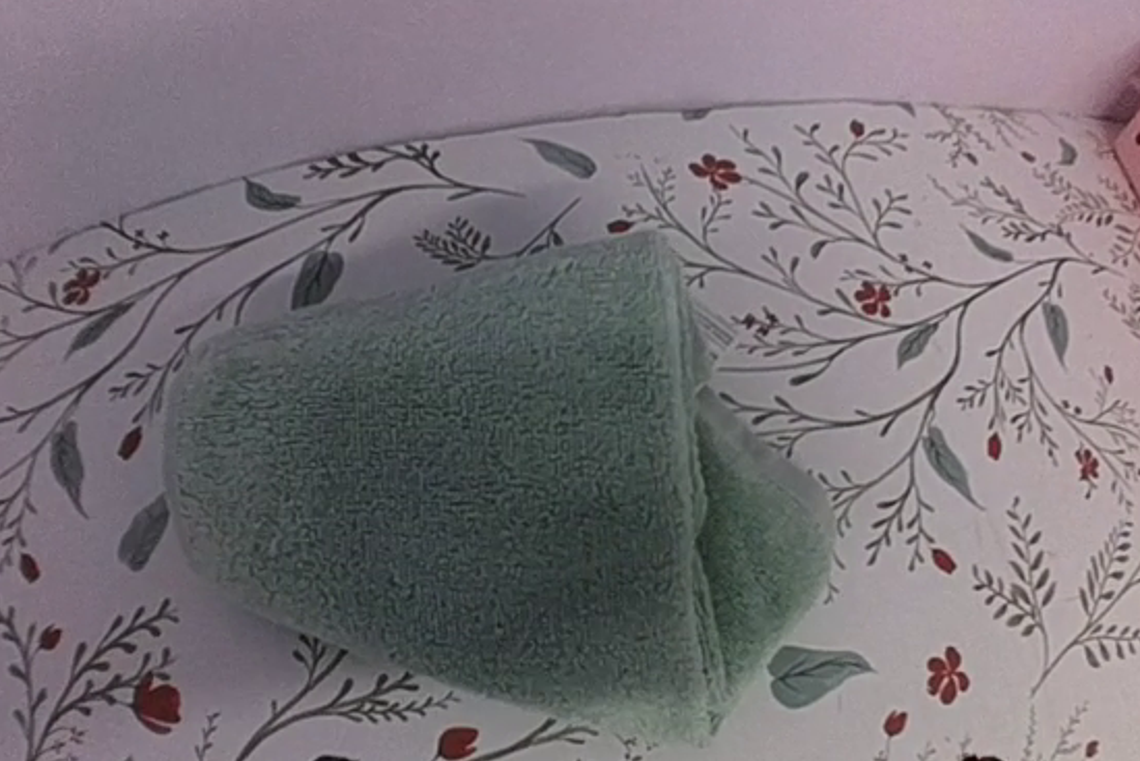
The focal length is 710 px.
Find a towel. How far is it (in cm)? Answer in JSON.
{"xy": [483, 480], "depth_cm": 14.5}
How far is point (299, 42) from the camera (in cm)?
17.6
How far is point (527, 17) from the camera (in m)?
0.202
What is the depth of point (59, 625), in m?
0.150
